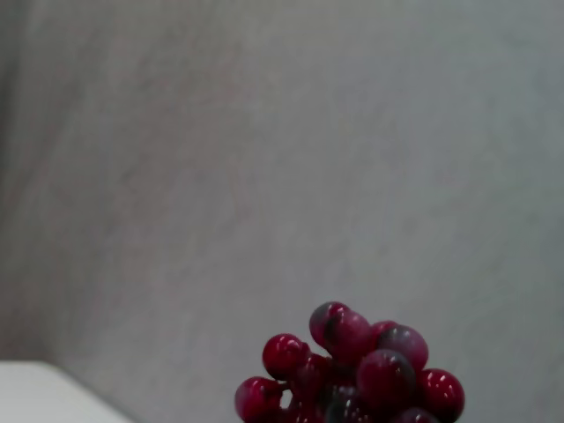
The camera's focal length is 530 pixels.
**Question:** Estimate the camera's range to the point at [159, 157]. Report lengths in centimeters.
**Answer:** 81.8

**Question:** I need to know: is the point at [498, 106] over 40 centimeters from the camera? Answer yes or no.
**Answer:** yes

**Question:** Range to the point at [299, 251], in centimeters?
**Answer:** 67.1

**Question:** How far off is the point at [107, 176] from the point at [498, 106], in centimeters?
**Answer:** 59.3

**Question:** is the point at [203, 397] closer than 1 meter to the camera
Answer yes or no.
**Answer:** yes

